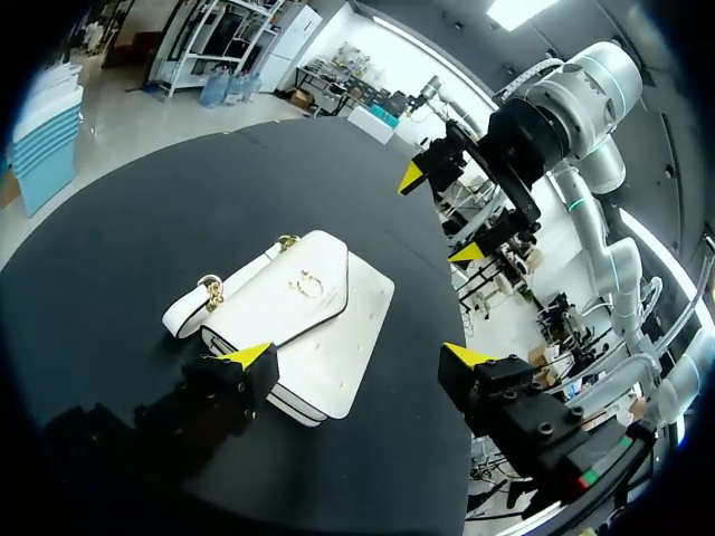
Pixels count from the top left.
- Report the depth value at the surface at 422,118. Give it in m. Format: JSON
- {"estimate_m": 4.216}
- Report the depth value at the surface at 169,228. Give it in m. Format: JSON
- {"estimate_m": 0.219}
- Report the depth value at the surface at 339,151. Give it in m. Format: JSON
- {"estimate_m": 0.755}
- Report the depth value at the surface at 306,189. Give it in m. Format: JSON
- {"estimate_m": 0.459}
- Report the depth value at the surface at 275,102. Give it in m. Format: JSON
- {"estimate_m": 3.476}
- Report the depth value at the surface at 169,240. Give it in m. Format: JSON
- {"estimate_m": 0.211}
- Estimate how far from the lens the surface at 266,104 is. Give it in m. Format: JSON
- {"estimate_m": 3.120}
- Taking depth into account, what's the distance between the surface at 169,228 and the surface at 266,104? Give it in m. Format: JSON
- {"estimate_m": 4.177}
